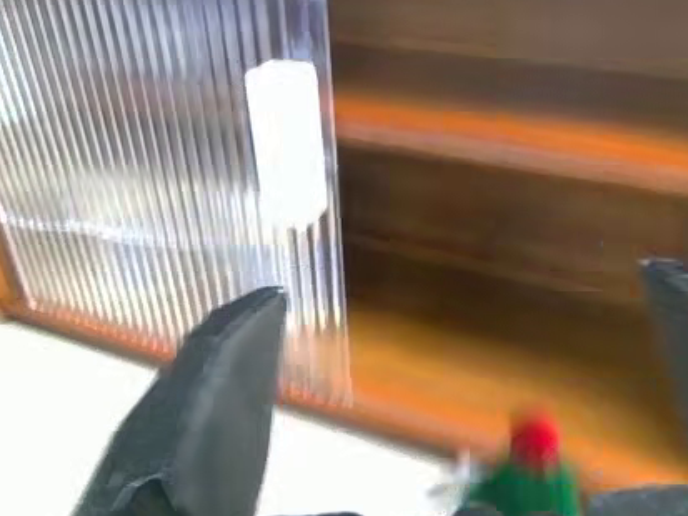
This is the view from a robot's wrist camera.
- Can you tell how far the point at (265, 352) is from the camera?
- It's about 0.100 m away.
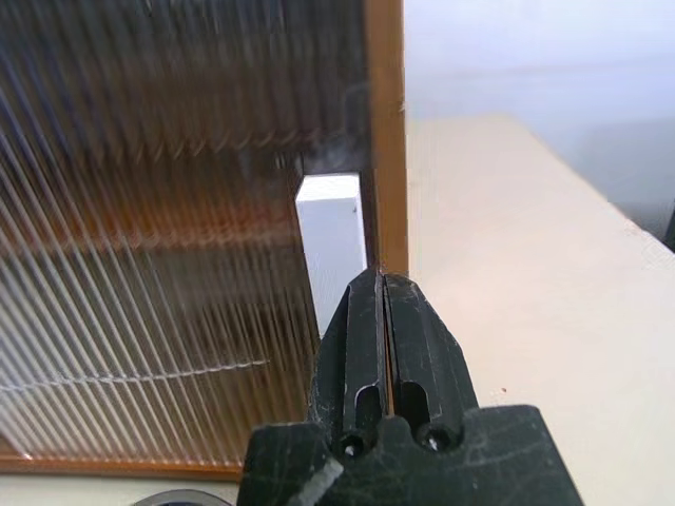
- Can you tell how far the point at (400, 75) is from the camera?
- It's about 0.111 m away.
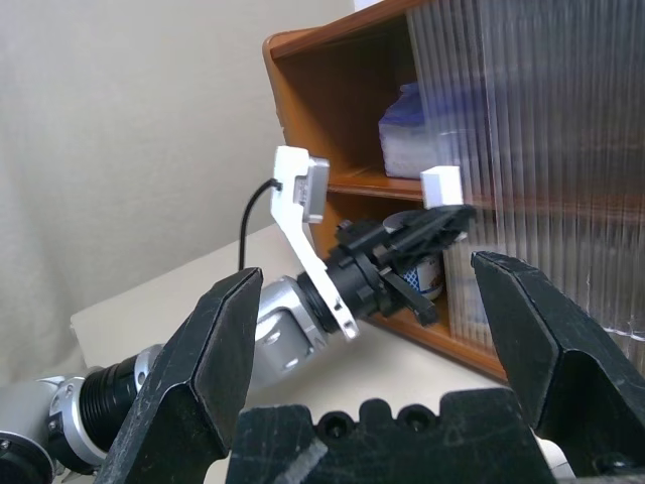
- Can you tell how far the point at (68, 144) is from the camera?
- It's about 0.708 m away.
